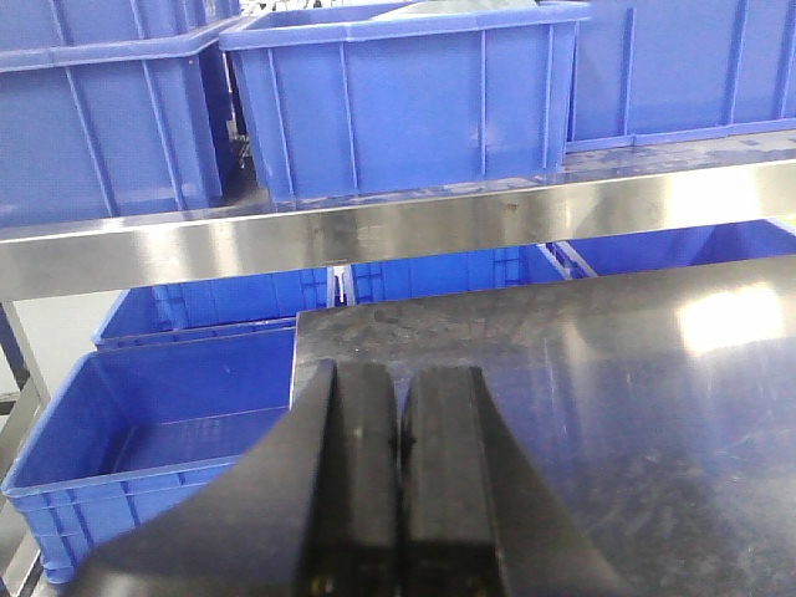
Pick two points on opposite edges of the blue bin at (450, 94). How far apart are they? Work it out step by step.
Real span ≈ 32.5 cm
Endpoints: (244, 112), (569, 85)
Span in the image = sqrt((569 - 244)^2 + (112 - 85)^2) = 326 px
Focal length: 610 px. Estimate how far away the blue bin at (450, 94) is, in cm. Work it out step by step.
Depth = focal length * real span / span in the image = 610 * 32.5 / 326 = 60.8 cm
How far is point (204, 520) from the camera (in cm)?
6.7
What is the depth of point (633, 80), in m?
0.72
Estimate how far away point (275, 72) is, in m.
0.58
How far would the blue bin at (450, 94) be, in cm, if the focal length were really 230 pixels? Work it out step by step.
Depth = focal length * real span / span in the image = 230 * 32.5 / 326 = 22.9 cm
